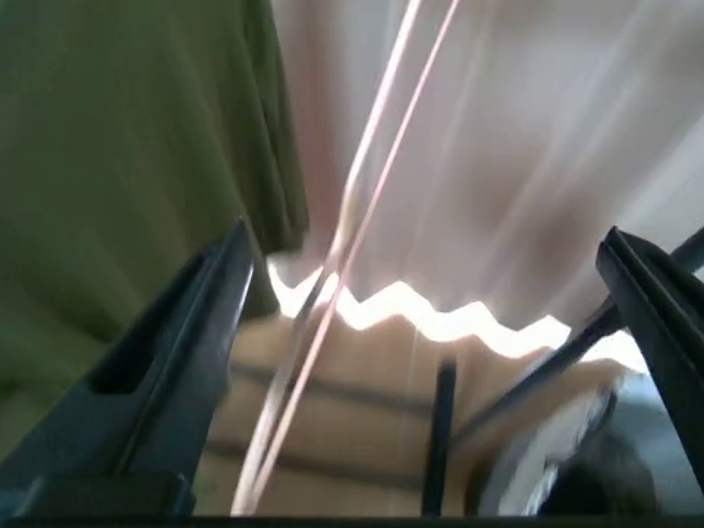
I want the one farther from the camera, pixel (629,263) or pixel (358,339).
It's pixel (358,339).
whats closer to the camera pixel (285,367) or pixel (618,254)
It's pixel (618,254).
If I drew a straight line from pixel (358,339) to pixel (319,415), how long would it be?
roughly 19.5 cm
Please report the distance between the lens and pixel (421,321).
Estimated at 115.5 cm.
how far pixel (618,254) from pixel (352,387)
Looks like 95.7 cm.
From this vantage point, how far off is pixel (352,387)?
Looks like 108.9 cm.
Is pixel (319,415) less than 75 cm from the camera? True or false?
false
